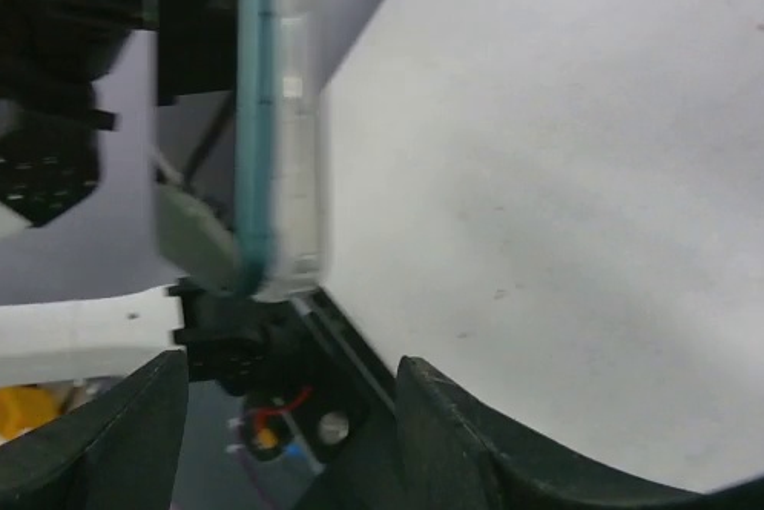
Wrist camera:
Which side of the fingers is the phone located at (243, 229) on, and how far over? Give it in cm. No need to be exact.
Left 1 centimeter

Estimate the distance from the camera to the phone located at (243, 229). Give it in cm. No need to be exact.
~13 centimeters

